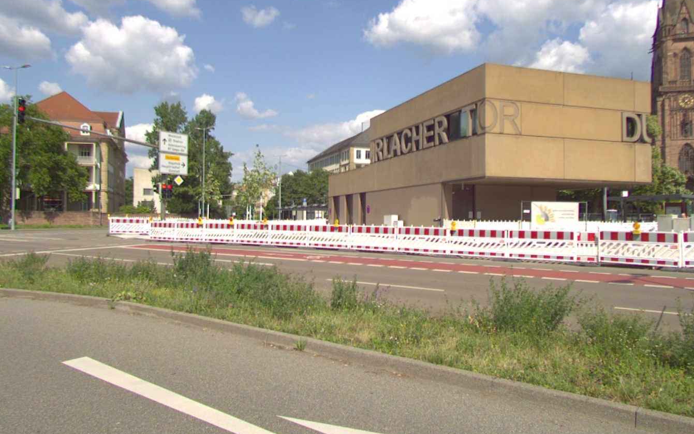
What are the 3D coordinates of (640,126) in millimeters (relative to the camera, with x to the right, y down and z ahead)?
(13677, -4115, 24353)

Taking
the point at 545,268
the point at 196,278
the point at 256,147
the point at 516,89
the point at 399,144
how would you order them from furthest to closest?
the point at 256,147, the point at 399,144, the point at 516,89, the point at 545,268, the point at 196,278

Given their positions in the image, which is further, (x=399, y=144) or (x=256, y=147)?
(x=256, y=147)

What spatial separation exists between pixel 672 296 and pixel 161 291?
30.6 feet

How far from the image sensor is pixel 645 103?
24.4m

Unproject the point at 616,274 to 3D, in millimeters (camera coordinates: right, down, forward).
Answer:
(6769, 1397, 13220)

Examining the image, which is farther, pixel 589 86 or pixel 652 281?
pixel 589 86

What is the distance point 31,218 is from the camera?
76048mm

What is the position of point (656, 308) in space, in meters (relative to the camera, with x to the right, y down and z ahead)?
(5.02, 1.43, 8.58)

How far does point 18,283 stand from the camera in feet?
31.4

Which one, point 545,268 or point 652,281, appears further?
point 545,268

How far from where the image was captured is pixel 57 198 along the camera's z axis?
253ft

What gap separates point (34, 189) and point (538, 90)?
73816 mm

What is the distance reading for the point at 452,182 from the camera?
24.2m

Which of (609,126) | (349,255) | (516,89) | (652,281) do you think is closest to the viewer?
(652,281)

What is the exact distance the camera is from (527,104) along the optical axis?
73.2ft

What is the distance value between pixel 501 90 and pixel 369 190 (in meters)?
13.3

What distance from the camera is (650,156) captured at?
80.3ft

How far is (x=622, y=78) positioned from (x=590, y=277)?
15.3 metres

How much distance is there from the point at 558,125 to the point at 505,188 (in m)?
4.32

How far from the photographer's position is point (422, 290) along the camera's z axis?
10472mm

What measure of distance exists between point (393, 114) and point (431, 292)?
68.7ft

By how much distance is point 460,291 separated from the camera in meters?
10.3
